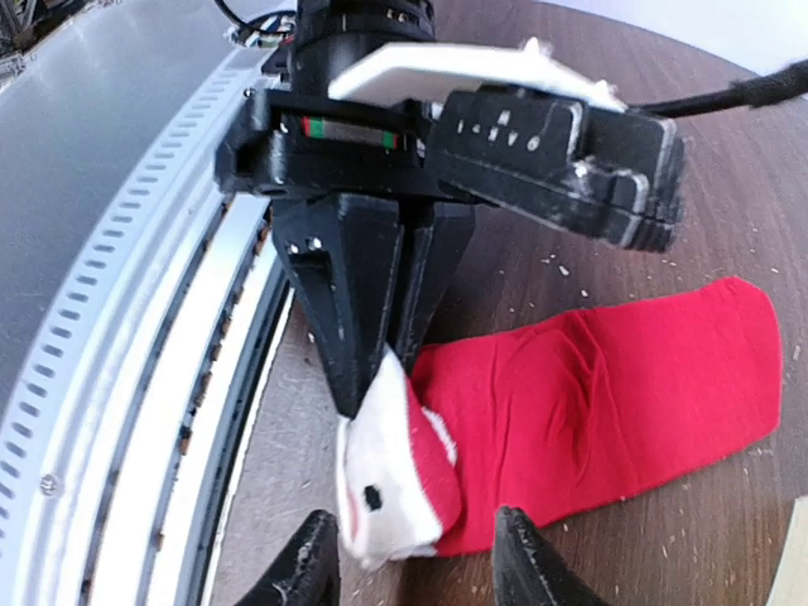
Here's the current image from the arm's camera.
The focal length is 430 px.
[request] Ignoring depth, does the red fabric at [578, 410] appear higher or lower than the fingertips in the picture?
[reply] Higher.
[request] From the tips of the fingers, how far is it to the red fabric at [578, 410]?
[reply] 9 centimetres.
